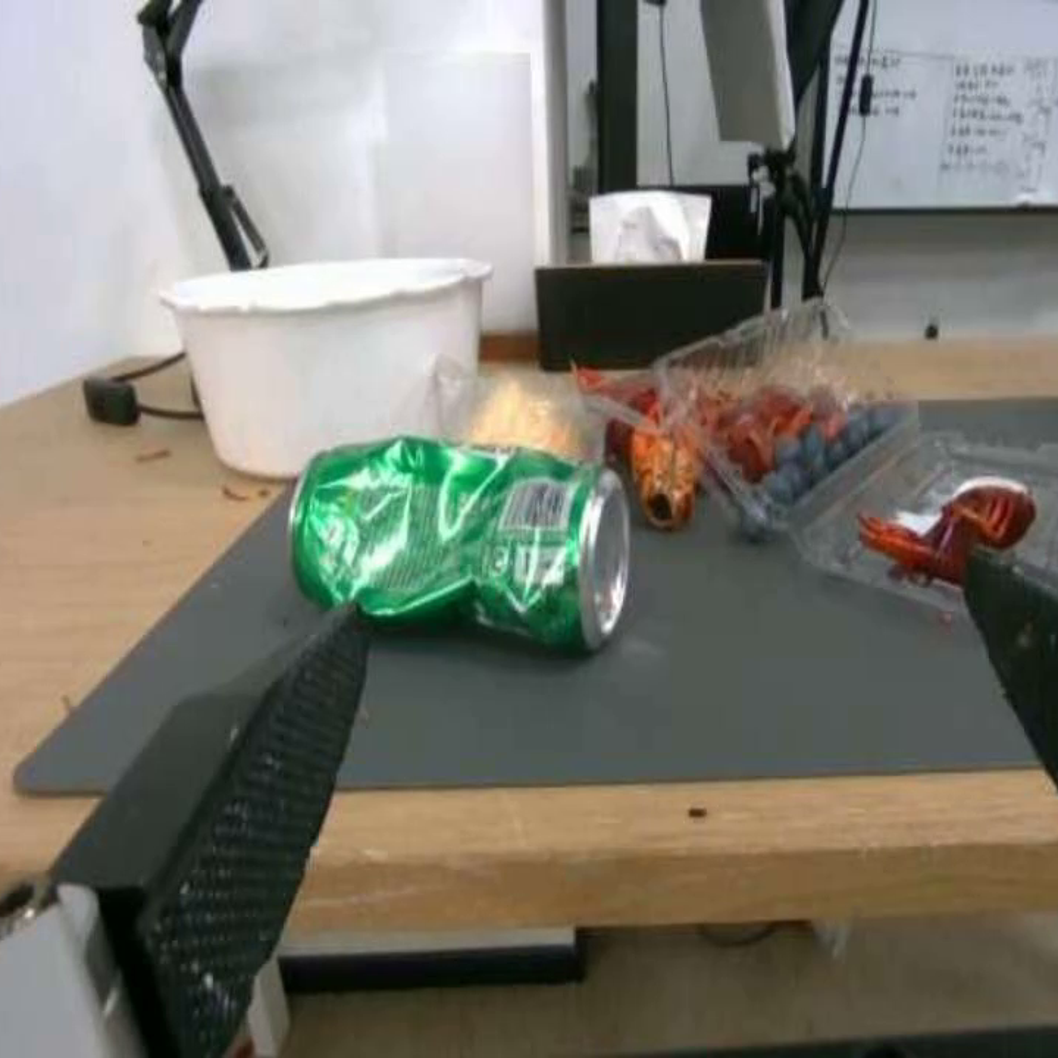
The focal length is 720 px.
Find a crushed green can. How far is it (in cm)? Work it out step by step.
Position in the image: (462, 540)
Opposite edges: (291, 509), (629, 563)
Size in the image = sqrt((629 - 291)^2 + (563 - 509)^2) = 342 px
Physical size: about 14.5 cm
Depth = focal length * physical size / size in the image = 720 * 14.5 / 342 = 30.5 cm
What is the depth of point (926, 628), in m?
0.304
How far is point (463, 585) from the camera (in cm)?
28.8
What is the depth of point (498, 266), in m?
0.770
